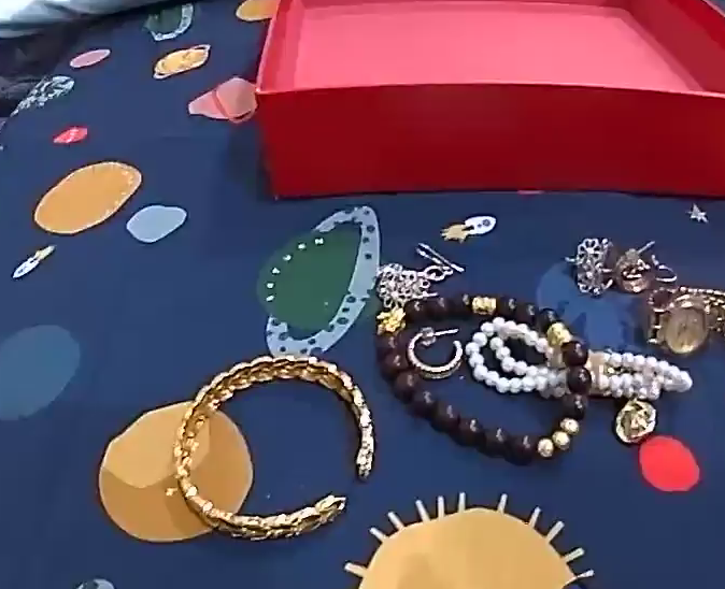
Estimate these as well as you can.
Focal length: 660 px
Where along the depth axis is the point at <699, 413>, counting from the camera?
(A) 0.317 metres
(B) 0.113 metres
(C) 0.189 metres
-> C
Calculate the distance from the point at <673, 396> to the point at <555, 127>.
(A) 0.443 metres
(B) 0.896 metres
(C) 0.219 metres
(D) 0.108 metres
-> D
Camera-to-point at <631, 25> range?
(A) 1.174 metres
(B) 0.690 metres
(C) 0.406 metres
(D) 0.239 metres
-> C
